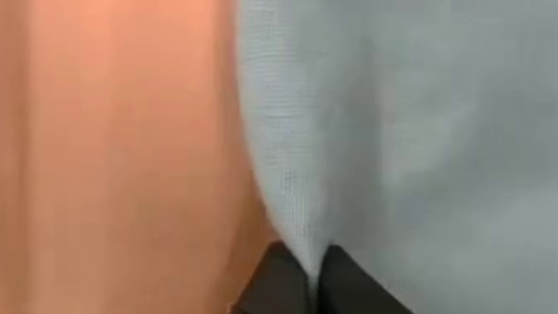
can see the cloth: YES
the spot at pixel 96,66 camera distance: 103 millimeters
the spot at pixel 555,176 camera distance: 125 millimeters
